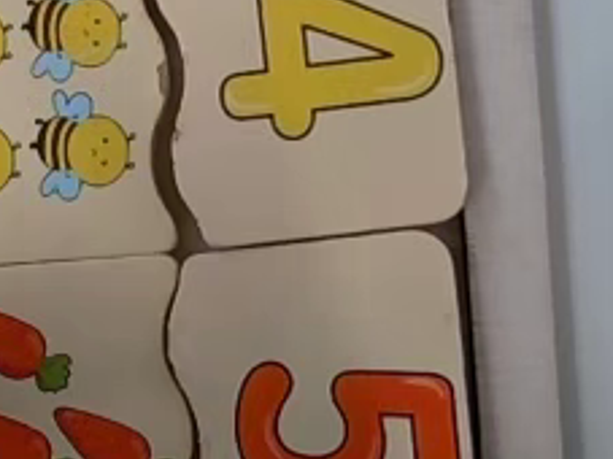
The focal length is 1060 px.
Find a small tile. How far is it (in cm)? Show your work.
Pixel: (320, 368)
Opposite edges: (202, 440), (467, 411)
Size in the image = √((467 − 202)² + (440 − 411)²) = 267 px
True size ≈ 2.7 cm
Depth = focal length × true size / size in the image = 1060 × 2.7 / 267 = 10.7 cm
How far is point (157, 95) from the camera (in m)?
0.10
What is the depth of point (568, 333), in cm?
10.6
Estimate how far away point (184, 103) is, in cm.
10.4
